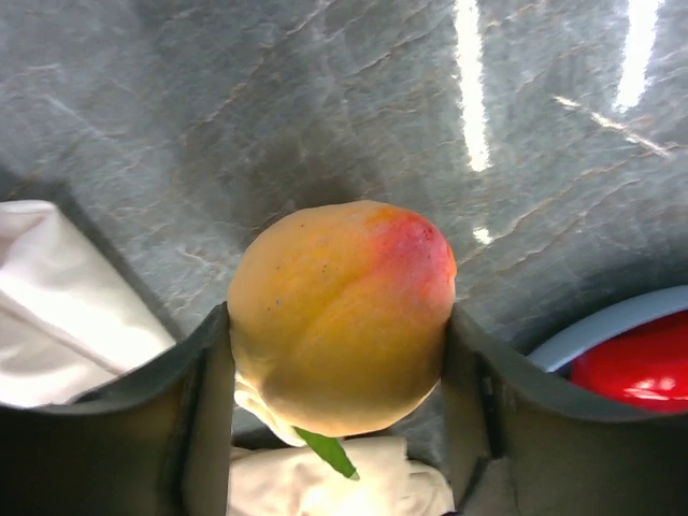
Question: Depth to the round yellow-orange fruit, please.
(1) 77 millimeters (2) 108 millimeters
Answer: (2) 108 millimeters

Question: What would you say the width of the round yellow-orange fruit is?
(1) 621 millimeters (2) 288 millimeters (3) 62 millimeters (4) 133 millimeters
Answer: (3) 62 millimeters

Question: Please report the distance between the lens and the white cloth at x=302, y=486.
(1) 1157 millimeters (2) 252 millimeters (3) 540 millimeters
Answer: (2) 252 millimeters

